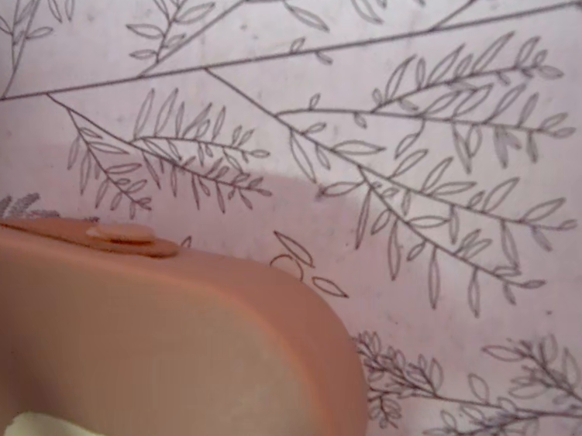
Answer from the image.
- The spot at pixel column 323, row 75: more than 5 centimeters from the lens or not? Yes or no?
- yes
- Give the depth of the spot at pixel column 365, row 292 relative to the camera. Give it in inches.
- It's about 4 inches away.
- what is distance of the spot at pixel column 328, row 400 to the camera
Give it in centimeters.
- Depth: 8 centimeters.
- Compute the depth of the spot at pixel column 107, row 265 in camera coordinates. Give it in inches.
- Its depth is about 3 inches.
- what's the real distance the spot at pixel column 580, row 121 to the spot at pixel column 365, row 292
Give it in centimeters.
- I'd say 4 centimeters.
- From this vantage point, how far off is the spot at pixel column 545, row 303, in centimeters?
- 9 centimeters.
